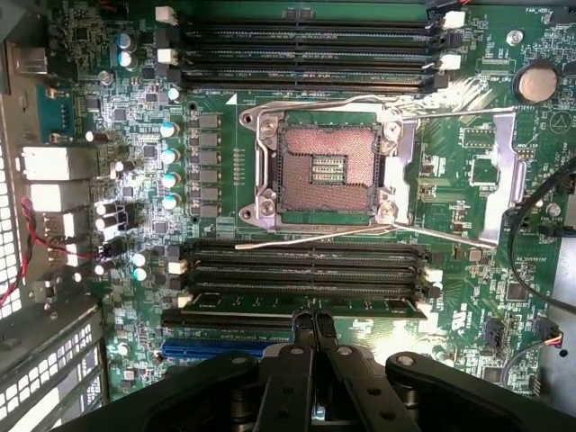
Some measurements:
[request] Looking at the square processor socket at <328, 164>, how wide is it? Tell me briefly.
[reply] Close to 57 millimeters.
[request] From where this photo was taken, how far away is the green motherboard at <451, 173>? Answer in a sentence.
[reply] I'd say 206 millimeters.
[request] Estimate depth: the square processor socket at <328, 164>. Answer in a sentence.
[reply] The depth is 206 millimeters.
